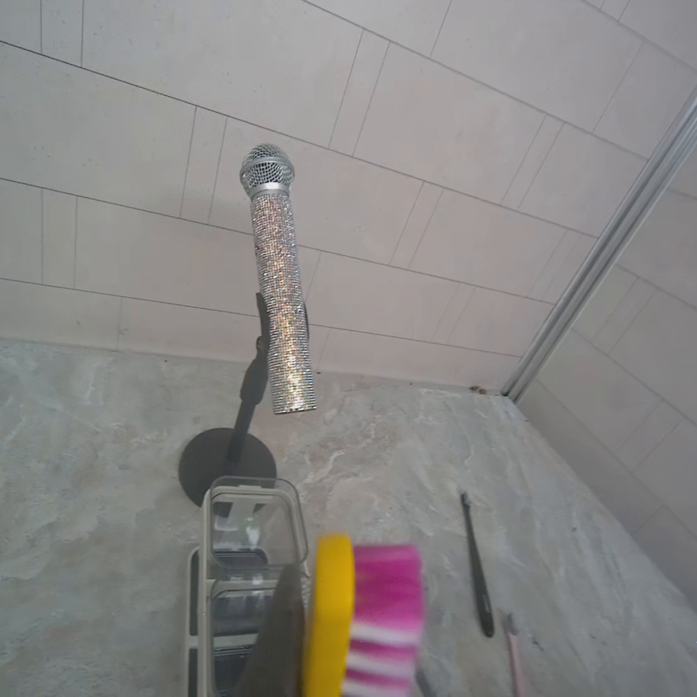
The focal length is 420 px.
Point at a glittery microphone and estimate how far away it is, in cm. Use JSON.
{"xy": [267, 172], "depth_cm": 37.1}
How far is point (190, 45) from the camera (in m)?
0.456
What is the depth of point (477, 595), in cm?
46.4
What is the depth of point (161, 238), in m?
0.557
